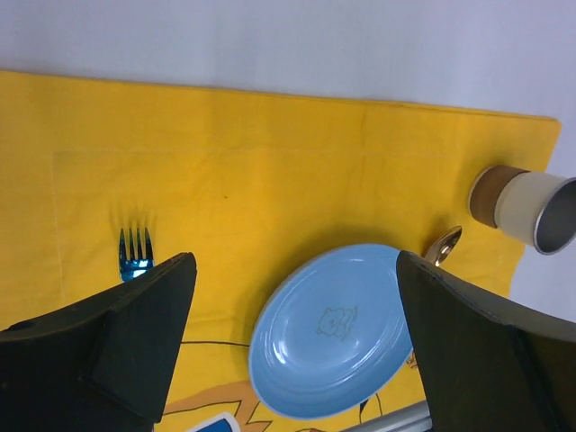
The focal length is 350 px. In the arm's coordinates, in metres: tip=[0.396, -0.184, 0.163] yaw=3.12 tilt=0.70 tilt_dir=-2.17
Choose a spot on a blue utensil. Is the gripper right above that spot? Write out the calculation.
Blue utensil: pixel (135, 265)
Where the gripper would land: (221, 194)
Gap right in the picture ≈ -0.068 m
Gap up in the picture ≈ -0.047 m
Picture right, in the arm's axes = (cos(yaw), sin(yaw)) = (cos(3.12), sin(3.12)) = (-1.000, 0.022)
Picture up, in the arm's axes = (-sin(yaw), cos(yaw)) = (-0.022, -1.000)
Move = gap right * picture right + gap up * picture up = -0.068 * (-1.000, 0.022) + (-0.047) * (-0.022, -1.000) = (0.069, 0.046) m
New position = tip + move = (0.396, -0.184) + (0.069, 0.046) = (0.465, -0.138) m
Length of the move = sqrt(0.069^2 + 0.046^2) = 0.083 m
Lined up (within 0.02 m)? 0.083 >= 0.02, so no
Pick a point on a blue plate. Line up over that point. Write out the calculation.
Blue plate: pixel (330, 337)
Where the gripper would land: (221, 194)
Gap right in the picture ≈ 0.105 m
Gap up in the picture ≈ -0.167 m
Picture right, in the arm's axes = (cos(yaw), sin(yaw)) = (cos(3.12), sin(3.12)) = (-1.000, 0.022)
Picture up, in the arm's axes = (-sin(yaw), cos(yaw)) = (-0.022, -1.000)
Move = gap right * picture right + gap up * picture up = 0.105 * (-1.000, 0.022) + (-0.167) * (-0.022, -1.000) = (-0.101, 0.169) m
New position = tip + move = (0.396, -0.184) + (-0.101, 0.169) = (0.295, -0.015) m
Length of the move = sqrt((-0.101)^2 + 0.169^2) = 0.197 m
Already lined up (within 0.02 m)? 0.197 >= 0.02, so no
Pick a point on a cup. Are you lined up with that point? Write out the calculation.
Cup: pixel (531, 204)
Where the gripper would land: (221, 194)
Gap right in the picture ≈ 0.267 m
Gap up in the picture ≈ -0.023 m
Picture right, in the arm's axes = (cos(yaw), sin(yaw)) = (cos(3.12), sin(3.12)) = (-1.000, 0.022)
Picture up, in the arm's axes = (-sin(yaw), cos(yaw)) = (-0.022, -1.000)
Move = gap right * picture right + gap up * picture up = 0.267 * (-1.000, 0.022) + (-0.023) * (-0.022, -1.000) = (-0.266, 0.029) m
New position = tip + move = (0.396, -0.184) + (-0.266, 0.029) = (0.130, -0.155) m
Length of the move = sqrt((-0.266)^2 + 0.029^2) = 0.268 m
Lined up (within 0.02 m)? 0.268 >= 0.02, so no
